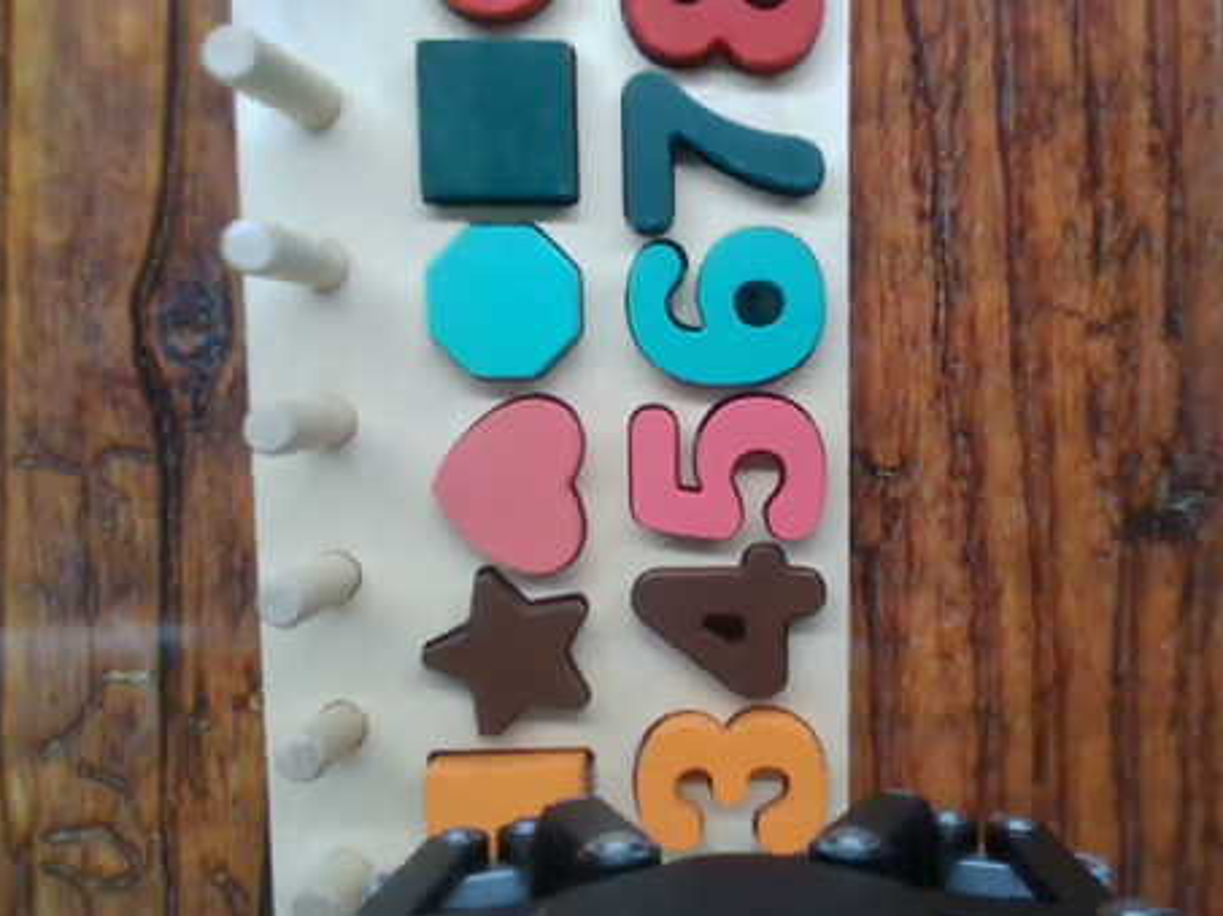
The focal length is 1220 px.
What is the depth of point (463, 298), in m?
0.28
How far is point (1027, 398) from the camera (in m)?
0.30
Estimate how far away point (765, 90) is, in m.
0.29
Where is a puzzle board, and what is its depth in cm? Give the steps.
Location: (338, 341)
Opposite edges: (255, 468), (846, 468)
Apparent size = 846 - 255 = 591 px
Physical size ~ 14.2 cm
Distance = focal length * physical size / apparent size = 1220 * 14.2 / 591 = 29.3 cm
